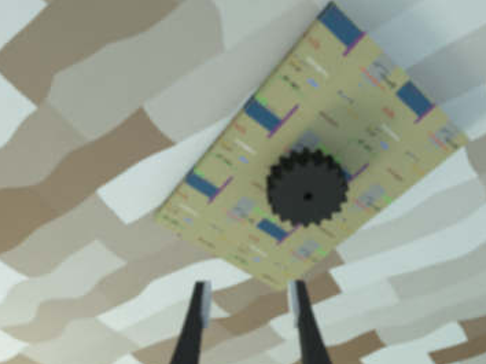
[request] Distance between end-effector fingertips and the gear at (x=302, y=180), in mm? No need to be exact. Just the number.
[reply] 86
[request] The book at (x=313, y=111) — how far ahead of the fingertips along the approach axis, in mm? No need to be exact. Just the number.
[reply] 97
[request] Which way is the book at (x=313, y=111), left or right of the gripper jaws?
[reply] right
